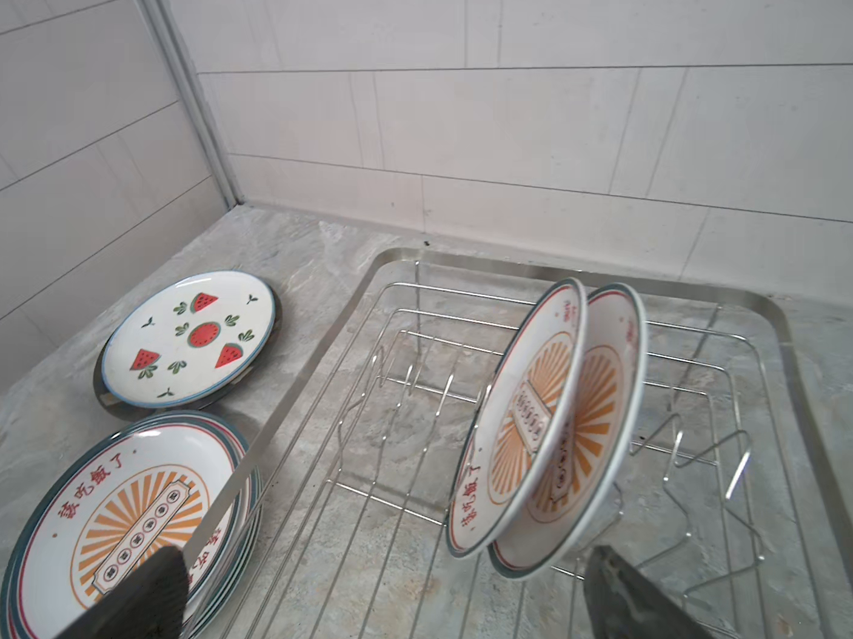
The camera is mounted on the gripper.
### From the plate near (572, 489), which vertical direction in the image leads to the dish rack near (353, 595)? Say up or down.
Down

### Determine whether the plate near (572, 489) lies to the right or left of the gripper in image coordinates.
Right

### Which way should the gripper move sideways to get away from the dish rack near (353, 595), left or right?
Right

### The plate near (572, 489) is the goal; which way does the dish rack near (353, 595) move relative to the camera: farther or closer?
Closer

